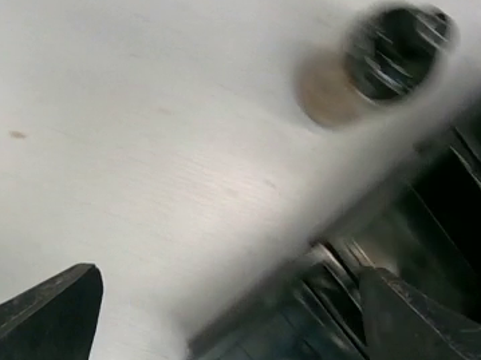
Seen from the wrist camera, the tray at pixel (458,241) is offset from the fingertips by 178mm to the right.
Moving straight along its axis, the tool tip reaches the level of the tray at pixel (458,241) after 177mm.
